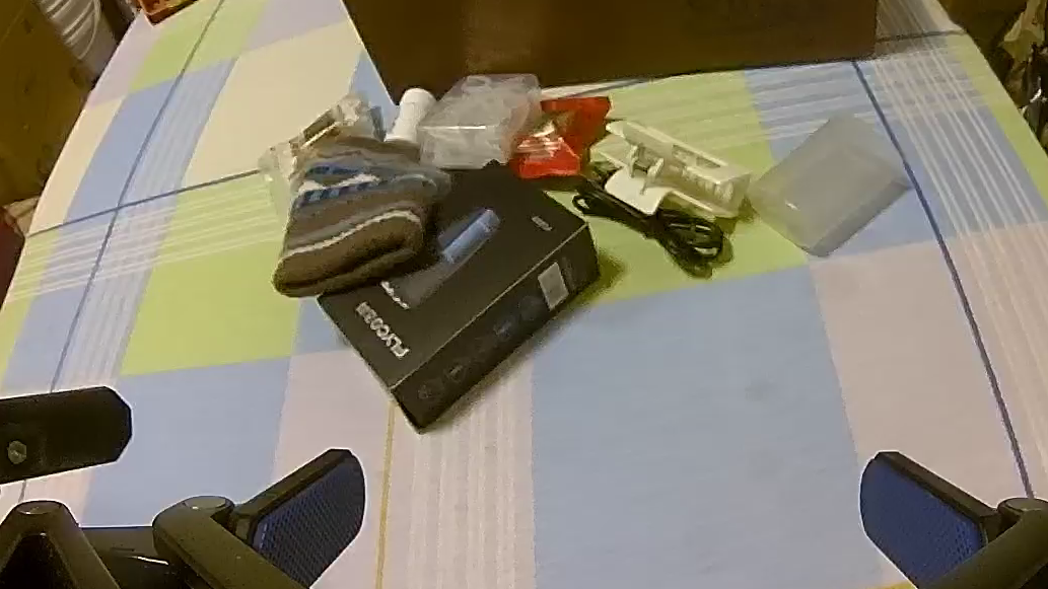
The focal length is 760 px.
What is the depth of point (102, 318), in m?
0.467
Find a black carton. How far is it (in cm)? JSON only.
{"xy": [504, 258], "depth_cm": 37.0}
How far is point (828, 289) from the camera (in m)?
0.378
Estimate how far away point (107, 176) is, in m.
0.570
